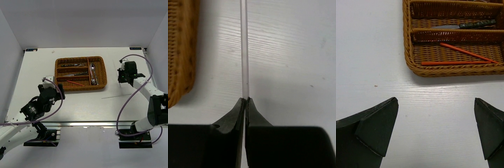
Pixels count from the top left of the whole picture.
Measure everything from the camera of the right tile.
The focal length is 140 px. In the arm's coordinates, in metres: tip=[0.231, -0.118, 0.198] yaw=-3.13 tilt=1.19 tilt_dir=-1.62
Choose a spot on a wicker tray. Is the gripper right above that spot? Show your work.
Wicker tray: at (470, 69)
Spot straight below the gripper: (426, 115)
Gap right in the picture ≈ 0.092 m
Gap up in the picture ≈ 0.095 m
Picture right, in the arm's axes = (cos(yaw), sin(yaw)) = (cos(-3.13), sin(-3.13)) = (-1.000, -0.012)
Picture up, in the arm's axes = (-sin(yaw), cos(yaw)) = (0.012, -1.000)
Move = gap right · picture right + gap up · picture up = 0.092 · (-1.000, -0.012) + 0.095 · (0.012, -1.000) = (-0.091, -0.096) m
Target = tip + move = (0.231, -0.118) + (-0.091, -0.096) = (0.140, -0.214) m
Distance to move = √((-0.091)² + (-0.096)²) = 0.132 m
Lined up (within 0.02 m)? 0.132 ≥ 0.02, so no
